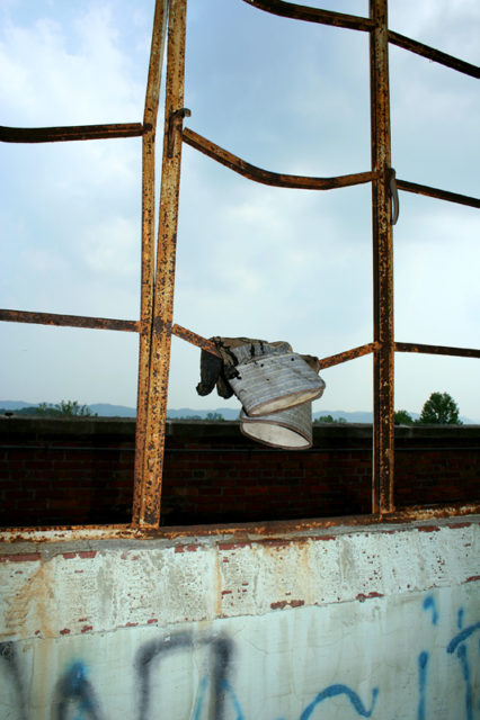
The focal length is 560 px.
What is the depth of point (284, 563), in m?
0.809
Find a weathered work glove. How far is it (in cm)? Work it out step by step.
Pixel: (236, 358)
Edges: (201, 372), (317, 358)
Size in pixels = sqrt((317 - 201)^2 + (372 - 358)^2) = 117 px
Physical size: about 17.0 cm
Distance = focal length * physical size / size in pixels = 560 * 17.0 / 117 = 81.4 cm
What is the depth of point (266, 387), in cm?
76.5
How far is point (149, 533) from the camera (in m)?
0.767
